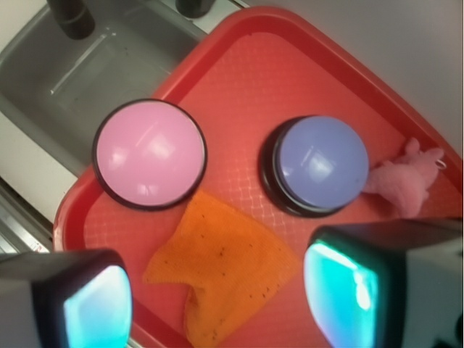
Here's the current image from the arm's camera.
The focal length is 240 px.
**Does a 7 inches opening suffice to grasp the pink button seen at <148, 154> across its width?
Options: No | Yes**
Yes

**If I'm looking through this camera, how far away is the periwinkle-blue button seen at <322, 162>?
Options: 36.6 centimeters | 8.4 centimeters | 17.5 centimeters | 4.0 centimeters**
17.5 centimeters

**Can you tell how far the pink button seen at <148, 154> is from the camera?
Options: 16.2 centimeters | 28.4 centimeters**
16.2 centimeters

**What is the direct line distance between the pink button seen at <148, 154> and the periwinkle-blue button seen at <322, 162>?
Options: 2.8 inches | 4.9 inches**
4.9 inches

